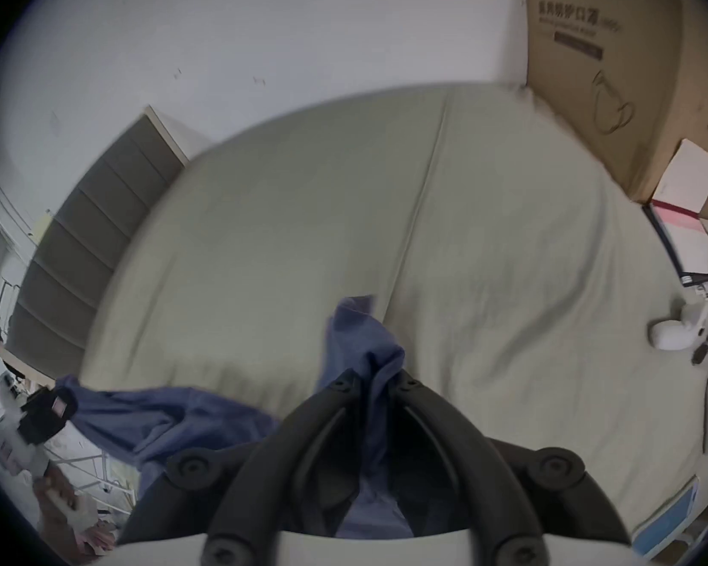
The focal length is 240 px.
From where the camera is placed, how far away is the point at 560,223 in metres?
0.23

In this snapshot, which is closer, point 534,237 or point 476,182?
point 534,237

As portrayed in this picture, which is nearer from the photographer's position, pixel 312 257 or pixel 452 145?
pixel 312 257

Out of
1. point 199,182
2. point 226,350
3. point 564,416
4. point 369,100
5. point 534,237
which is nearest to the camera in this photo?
point 564,416

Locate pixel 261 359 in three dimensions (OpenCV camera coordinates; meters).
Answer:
(-0.111, 0.091, 0.270)

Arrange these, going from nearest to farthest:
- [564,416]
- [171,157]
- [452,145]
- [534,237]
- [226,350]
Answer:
[564,416]
[534,237]
[226,350]
[452,145]
[171,157]

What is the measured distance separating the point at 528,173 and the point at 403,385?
0.39 meters

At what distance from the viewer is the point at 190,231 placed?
49.1 cm

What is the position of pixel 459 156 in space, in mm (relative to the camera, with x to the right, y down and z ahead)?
(177, -214, 346)

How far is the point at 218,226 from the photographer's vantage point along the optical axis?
452 mm

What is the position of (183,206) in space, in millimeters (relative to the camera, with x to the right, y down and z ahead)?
(-530, -227, 606)

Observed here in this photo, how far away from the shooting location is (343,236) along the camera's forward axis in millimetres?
325

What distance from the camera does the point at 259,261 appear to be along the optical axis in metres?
0.35

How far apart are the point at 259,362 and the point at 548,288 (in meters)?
0.34

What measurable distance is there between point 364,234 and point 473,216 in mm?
147

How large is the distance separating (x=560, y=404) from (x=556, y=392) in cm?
1.3

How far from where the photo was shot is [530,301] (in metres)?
0.21

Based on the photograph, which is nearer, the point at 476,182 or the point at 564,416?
the point at 564,416

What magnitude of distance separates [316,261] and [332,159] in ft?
0.82

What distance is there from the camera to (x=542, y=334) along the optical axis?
19.0cm

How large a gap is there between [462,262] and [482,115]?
1.373 feet

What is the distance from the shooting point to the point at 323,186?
398 millimetres

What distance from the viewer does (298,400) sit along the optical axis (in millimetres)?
234
